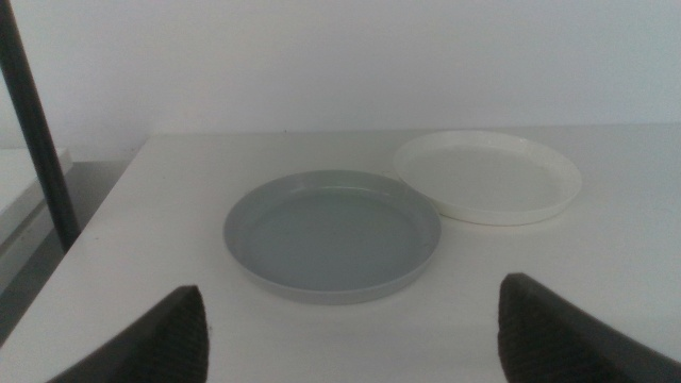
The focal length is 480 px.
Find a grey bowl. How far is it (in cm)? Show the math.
Position in the image: (332, 232)
Edges: (225, 237), (438, 237)
Size in the image = 438 - 225 = 213 px
Real size: about 18.7 cm
Distance = focal length * real size / size in the image = 480 * 18.7 / 213 = 42.1 cm
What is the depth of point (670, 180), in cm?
53.4
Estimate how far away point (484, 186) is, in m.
0.527
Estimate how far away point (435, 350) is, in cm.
32.4
